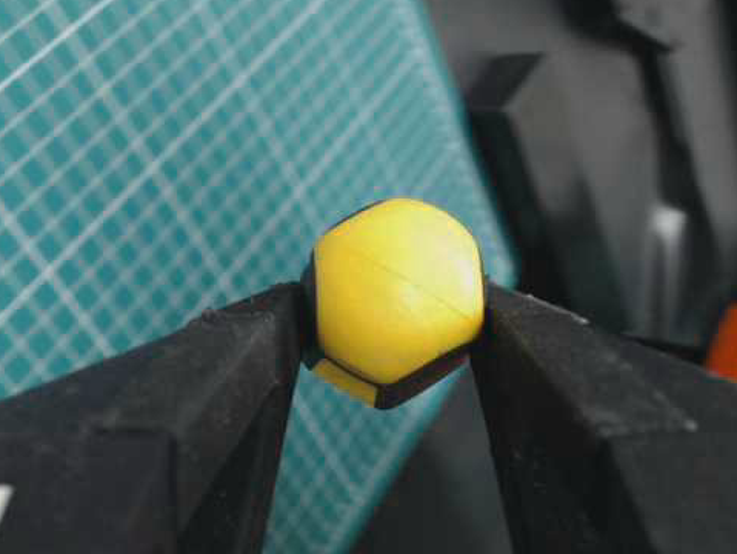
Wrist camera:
* **shallower of the surface at (433, 407) and the surface at (25, 342):** the surface at (25, 342)
* **measured depth of the surface at (468, 467):** 473 mm
* **more distant of the surface at (445, 146) / the surface at (666, 51):** the surface at (666, 51)
* **nearer the camera, the surface at (648, 53) or the surface at (380, 103):** the surface at (380, 103)
* **spatial distance the surface at (380, 103) to the surface at (433, 407):** 141 mm
